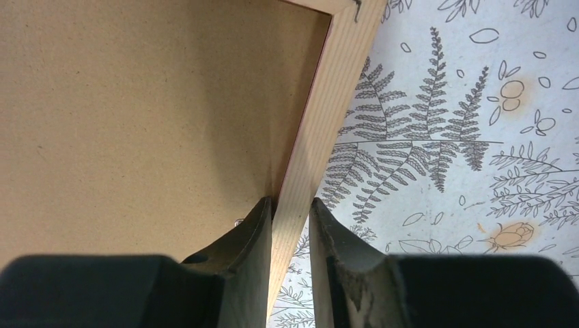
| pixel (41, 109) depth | 6 inches |
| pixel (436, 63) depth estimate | 5 inches |
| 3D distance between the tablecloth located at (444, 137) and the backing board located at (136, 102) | 6 inches |
